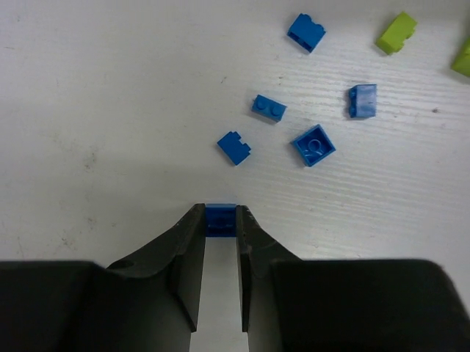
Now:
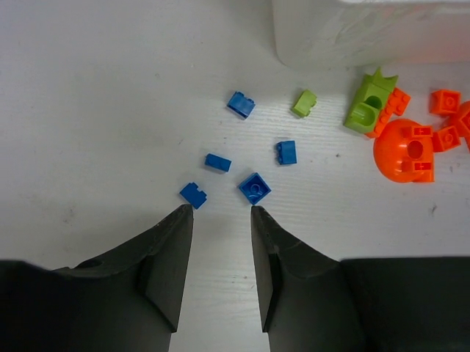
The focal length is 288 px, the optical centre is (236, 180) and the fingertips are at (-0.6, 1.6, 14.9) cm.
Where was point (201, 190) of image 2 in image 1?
[244, 142]
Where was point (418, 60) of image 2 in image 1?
out of view
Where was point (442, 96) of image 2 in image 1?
out of view
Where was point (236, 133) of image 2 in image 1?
[295, 71]
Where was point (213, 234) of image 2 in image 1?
[254, 199]
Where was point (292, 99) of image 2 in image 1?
[379, 27]
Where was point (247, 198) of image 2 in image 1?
[303, 157]
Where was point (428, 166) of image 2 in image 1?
out of view
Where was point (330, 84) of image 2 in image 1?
[439, 6]
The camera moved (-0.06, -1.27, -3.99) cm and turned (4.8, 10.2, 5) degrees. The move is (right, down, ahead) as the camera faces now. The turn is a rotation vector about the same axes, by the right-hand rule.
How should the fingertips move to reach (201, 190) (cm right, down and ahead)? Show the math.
Same point in image 1: (244, 142)
Lens distortion: small
Without the rotation = (244, 142) rotated by (-4.8, -10.2, -5) degrees = (190, 168)
Disparity in y = 168 − 190 = -22 px
Pixels from centre = 168 − 180 = -12 px
Depth = (focal length × move down − pixels from centre × move ahead) / disparity = (288 × (-1.27) − (-12) × (-3.99)) / (-22) = (-365.76 − 47.88) / (-22) = -413.64 / (-22) = 18.8 cm
Right of the camera = (x − centre x) × depth / focal length = (201 − 236) × 18.8 / 288 = -2.3 cm
Down from the camera = (y − centre y) × depth / focal length = (190 − 180) × 18.8 / 288 = 0.7 cm
Offset = (right, down, depth) − fingertips = (-2.3, 0.7, 18.8) − (-0.6, 1.6, 14.9) = (-1.7, -0.9, 3.9) cm
Is that point where the fingertips would close? no
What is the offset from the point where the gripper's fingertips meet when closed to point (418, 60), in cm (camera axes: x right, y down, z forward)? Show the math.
Same point in image 1: out of view, so can't triangulate
Estimated depth ≈ 20.3 cm
Right of the camera ≈ 13.0 cm
Down from the camera ≈ -8.6 cm
Offset = (right, down, depth) − fingertips = (13.0, -8.6, 20.3) − (-0.6, 1.6, 14.9) = (13.6, -10.2, 5.4) cm
Is that point where the fingertips would close? no
